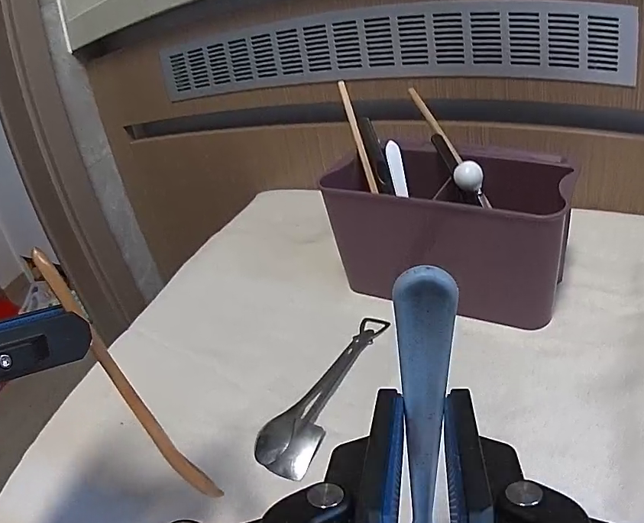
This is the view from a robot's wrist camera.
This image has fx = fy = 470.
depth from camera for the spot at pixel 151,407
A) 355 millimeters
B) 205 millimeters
A
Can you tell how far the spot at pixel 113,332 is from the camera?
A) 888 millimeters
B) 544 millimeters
A
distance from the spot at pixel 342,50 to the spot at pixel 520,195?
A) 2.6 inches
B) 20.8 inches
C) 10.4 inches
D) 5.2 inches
C
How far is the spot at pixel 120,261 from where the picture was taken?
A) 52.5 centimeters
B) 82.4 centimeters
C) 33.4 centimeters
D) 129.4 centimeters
B
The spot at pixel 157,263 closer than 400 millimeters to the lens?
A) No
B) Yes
A
